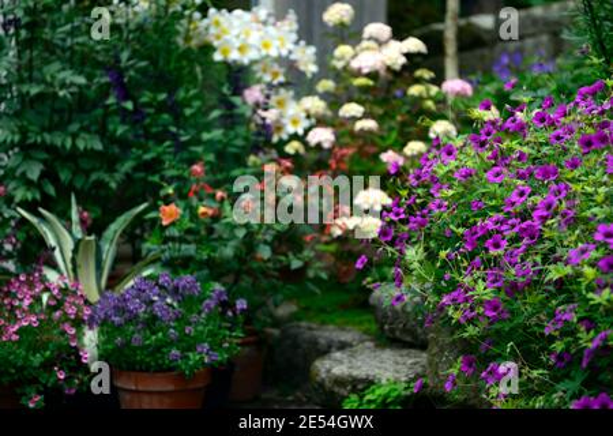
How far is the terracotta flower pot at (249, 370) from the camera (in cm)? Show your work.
Opposite edges: (252, 329), (243, 402)
Real size: about 34.8 cm
Size in pixels = sqrt((252 - 243)^2 + (402 - 329)^2) = 74 px
Focal length: about 1010 px
Depth = focal length * real size / size in pixels = 1010 * 34.8 / 74 = 475.0 cm
